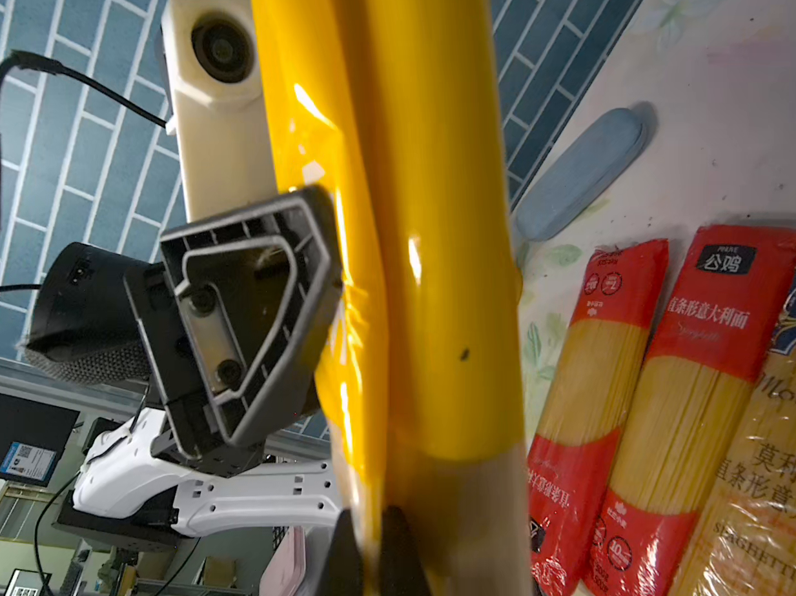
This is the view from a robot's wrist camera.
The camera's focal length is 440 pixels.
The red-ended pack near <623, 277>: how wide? My estimate is 6.7 cm.
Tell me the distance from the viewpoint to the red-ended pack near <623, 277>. It's roughly 39.0 cm from the lens.
